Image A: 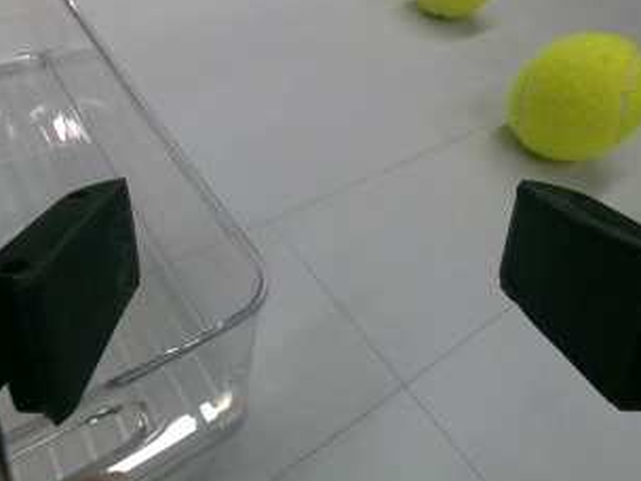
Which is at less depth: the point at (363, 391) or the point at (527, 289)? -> point at (527, 289)
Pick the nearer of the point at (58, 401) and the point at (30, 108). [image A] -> point at (58, 401)
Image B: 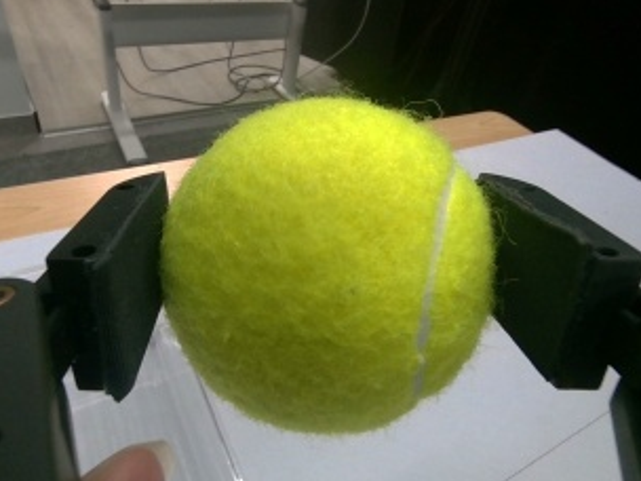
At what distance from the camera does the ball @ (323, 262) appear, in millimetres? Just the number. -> 60
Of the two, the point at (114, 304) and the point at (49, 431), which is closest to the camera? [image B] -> point at (49, 431)
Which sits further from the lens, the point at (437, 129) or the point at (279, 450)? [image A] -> point at (437, 129)
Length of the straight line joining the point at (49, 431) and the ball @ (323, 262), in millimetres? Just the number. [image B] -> 37
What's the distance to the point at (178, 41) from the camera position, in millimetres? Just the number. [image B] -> 1715
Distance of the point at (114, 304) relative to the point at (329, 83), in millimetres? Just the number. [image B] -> 2360
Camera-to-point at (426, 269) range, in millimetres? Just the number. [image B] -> 63
